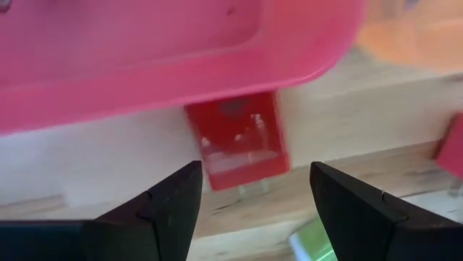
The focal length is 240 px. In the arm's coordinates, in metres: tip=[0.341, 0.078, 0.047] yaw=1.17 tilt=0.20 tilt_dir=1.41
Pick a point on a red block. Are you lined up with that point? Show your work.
Red block: pixel (239, 138)
Spot straight below the gripper: (248, 163)
Error right in the picture ≈ -0.005 m
Error up in the picture ≈ 0.013 m
Picture right, in the arm's axes = (cos(yaw), sin(yaw)) = (cos(1.17), sin(1.17)) = (0.390, 0.921)
Picture up, in the arm's axes = (-sin(yaw), cos(yaw)) = (-0.921, 0.390)
Move = error right × picture right + error up × picture up = -0.005 × (0.390, 0.921) + 0.013 × (-0.921, 0.390) = (-0.014, 0.000) m
Goal = tip + move = (0.341, 0.078) + (-0.014, 0.000) = (0.327, 0.078) m
Length of the move = √((-0.014)² + 0.000²) = 0.014 m
Lined up (within 0.02 m)? 0.014 < 0.02, so yes
